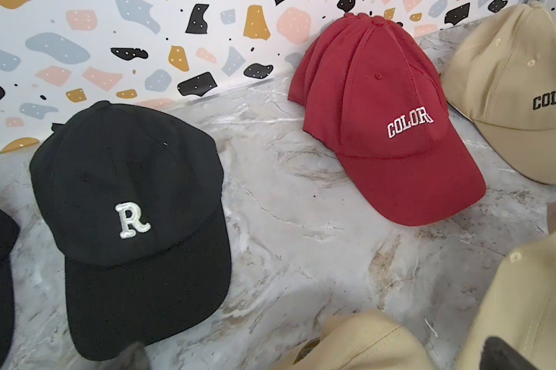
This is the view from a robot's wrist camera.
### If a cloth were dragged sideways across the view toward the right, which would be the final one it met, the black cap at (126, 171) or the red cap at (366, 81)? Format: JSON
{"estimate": "the red cap"}

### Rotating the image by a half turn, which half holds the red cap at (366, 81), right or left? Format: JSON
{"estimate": "left"}

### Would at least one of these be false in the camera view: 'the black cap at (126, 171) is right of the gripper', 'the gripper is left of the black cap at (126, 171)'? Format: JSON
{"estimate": "yes"}

